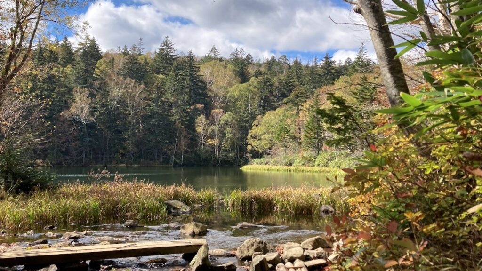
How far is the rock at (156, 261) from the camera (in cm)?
568.0
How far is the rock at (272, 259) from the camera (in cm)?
526.2
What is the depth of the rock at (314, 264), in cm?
519.5
